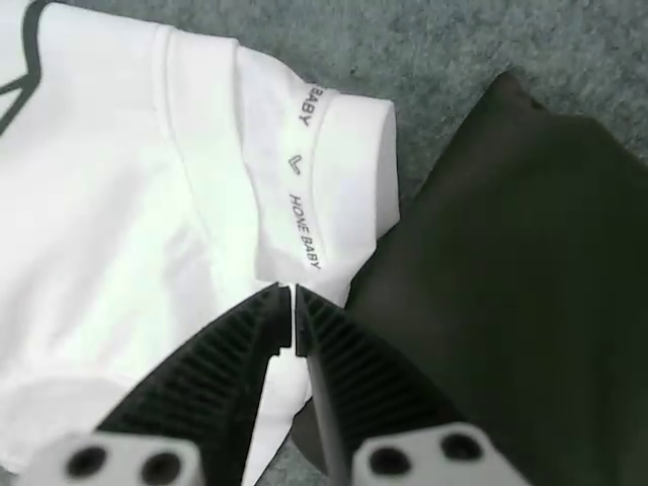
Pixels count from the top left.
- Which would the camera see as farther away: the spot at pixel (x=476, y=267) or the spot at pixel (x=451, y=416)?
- The spot at pixel (x=476, y=267)
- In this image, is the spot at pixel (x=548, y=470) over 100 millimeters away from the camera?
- Yes
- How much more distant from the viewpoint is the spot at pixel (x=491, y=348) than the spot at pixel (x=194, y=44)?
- 22 millimeters
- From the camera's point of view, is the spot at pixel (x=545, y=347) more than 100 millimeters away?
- Yes
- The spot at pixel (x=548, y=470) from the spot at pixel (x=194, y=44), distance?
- 188 millimeters
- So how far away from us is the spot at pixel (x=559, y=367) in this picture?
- 159 millimeters
